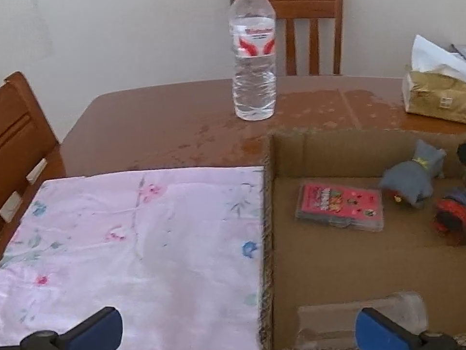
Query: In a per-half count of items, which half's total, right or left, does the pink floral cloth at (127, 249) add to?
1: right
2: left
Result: 2
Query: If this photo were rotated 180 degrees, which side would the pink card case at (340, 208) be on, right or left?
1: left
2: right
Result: 1
